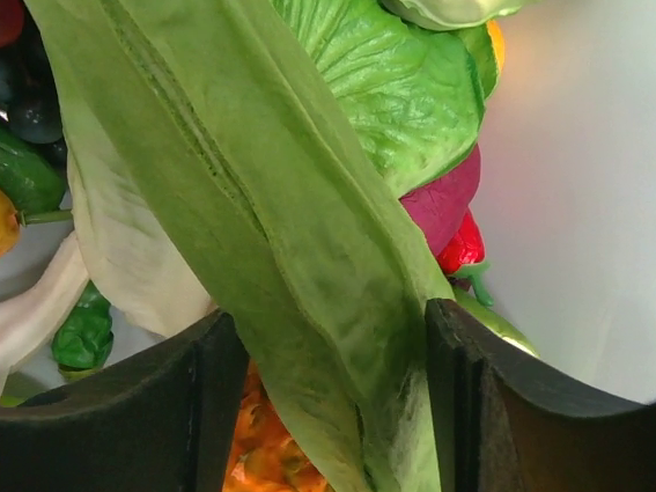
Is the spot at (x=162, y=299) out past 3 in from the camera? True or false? True.
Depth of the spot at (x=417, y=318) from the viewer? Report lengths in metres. Around 0.131 m.
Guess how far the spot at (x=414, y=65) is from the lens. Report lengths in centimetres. Around 15.3 cm.
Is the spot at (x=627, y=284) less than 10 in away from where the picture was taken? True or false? True.
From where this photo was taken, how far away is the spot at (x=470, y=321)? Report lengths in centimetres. Around 11.6 cm.
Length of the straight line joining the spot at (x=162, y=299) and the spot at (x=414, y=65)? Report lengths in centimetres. Around 11.1 cm.
